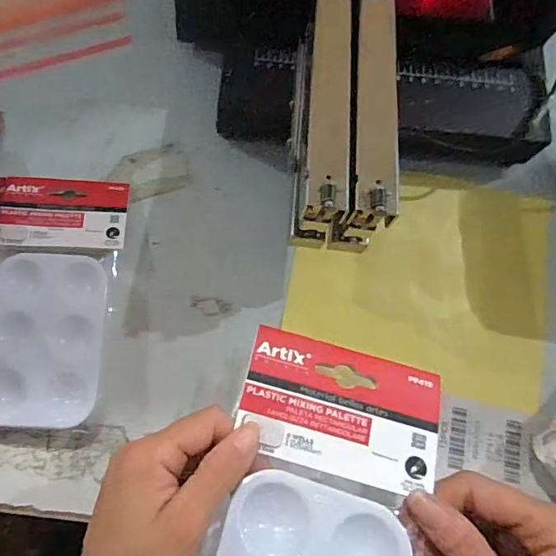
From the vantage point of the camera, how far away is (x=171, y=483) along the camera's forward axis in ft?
0.726

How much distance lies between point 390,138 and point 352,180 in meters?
0.039

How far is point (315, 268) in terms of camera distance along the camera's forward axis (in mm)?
410

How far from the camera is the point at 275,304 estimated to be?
0.394 meters

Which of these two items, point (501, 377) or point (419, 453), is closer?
point (419, 453)

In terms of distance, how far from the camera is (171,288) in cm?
38.1

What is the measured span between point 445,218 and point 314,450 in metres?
0.260

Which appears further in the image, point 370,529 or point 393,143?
point 393,143

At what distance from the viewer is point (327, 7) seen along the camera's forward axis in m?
0.344

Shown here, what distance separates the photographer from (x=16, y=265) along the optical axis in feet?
1.101

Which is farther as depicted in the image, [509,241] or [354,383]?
[509,241]

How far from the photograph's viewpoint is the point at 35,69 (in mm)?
410

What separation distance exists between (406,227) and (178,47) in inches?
10.04

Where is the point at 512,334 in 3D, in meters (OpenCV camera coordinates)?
(0.177, 0.043, 0.417)

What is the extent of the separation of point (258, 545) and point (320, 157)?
0.697 ft

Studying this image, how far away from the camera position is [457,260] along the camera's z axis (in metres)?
0.428

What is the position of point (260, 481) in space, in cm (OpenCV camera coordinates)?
(-1.1, 9.8, 24.0)

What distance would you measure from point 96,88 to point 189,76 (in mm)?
85

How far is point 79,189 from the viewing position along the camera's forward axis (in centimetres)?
38.3

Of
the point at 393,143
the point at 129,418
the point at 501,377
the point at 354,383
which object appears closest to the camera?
the point at 354,383

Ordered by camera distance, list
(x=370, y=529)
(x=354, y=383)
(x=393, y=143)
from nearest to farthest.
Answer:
(x=370, y=529)
(x=354, y=383)
(x=393, y=143)

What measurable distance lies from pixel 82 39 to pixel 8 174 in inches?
5.98

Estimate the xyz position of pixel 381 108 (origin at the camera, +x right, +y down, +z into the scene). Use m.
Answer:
(0.062, -0.108, 0.321)
